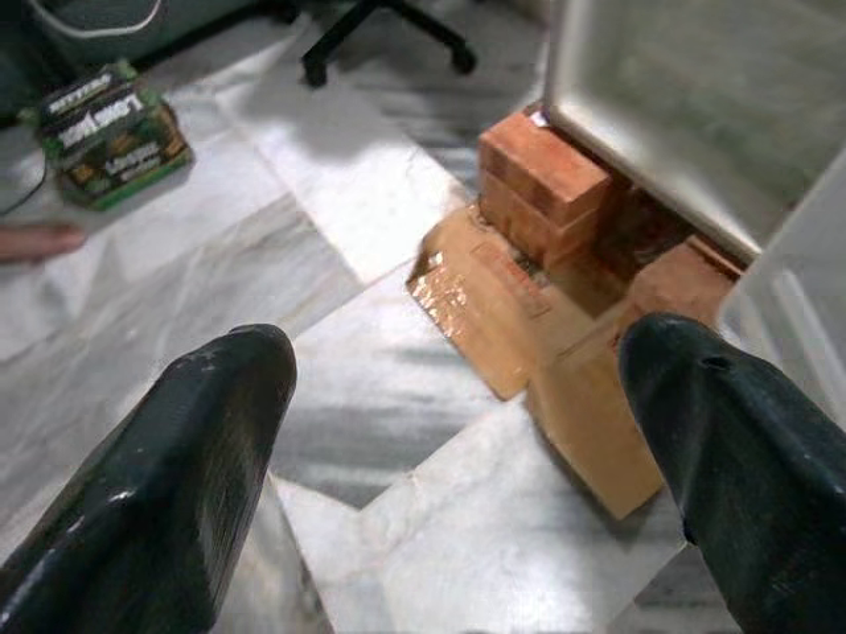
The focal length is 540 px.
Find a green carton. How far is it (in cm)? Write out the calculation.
Location: (114, 132)
Edges: (50, 166), (169, 107)
Size in pixels = √((169 − 50)² + (166 − 107)²) = 133 px
Physical size ≈ 24.6 cm
Depth = focal length × physical size / size in pixels = 540 × 24.6 / 133 = 99.9 cm
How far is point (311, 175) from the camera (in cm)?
112.5
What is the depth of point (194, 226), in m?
1.084
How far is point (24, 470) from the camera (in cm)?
87.9
